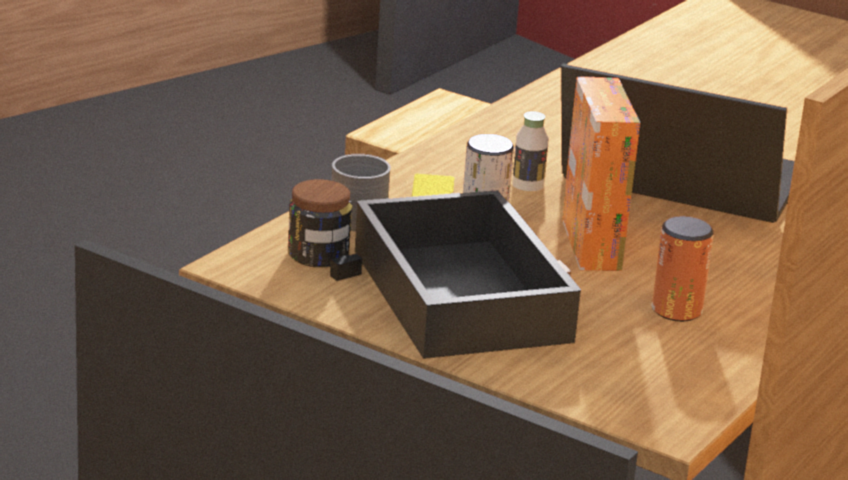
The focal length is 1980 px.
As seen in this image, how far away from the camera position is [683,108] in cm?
275.2

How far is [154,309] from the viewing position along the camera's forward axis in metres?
2.359

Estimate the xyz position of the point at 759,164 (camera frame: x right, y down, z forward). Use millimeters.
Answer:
(470, -106, 2766)

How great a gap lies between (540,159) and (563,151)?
0.050m

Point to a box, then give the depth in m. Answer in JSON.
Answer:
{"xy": [600, 173], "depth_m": 2.590}

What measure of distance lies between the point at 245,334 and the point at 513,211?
49.4cm

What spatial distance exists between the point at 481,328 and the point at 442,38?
336.6cm

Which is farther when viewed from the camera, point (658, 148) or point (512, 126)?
point (512, 126)

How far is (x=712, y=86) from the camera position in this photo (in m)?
3.308

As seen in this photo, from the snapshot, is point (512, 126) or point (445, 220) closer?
point (445, 220)

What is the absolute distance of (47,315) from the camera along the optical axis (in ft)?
14.008

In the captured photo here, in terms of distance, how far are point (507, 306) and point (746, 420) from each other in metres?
0.318

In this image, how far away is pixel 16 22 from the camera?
5.148 m

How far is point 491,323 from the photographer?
7.920 ft

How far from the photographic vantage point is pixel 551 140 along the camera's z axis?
3053mm

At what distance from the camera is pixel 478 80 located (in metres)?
5.702

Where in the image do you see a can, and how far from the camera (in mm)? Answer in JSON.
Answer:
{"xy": [682, 269], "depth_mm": 2500}

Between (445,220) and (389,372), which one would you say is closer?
(389,372)

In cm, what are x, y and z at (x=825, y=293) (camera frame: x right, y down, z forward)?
(44.0, 5.9, 216.5)
